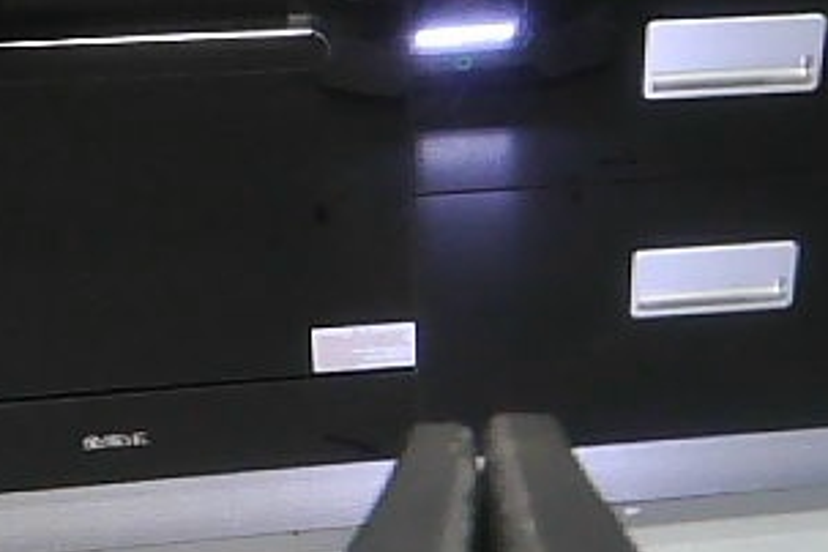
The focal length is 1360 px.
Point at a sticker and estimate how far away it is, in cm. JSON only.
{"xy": [345, 351], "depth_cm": 129.5}
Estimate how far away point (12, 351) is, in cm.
124.0
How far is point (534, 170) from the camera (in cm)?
123.2
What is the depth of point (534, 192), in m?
1.241
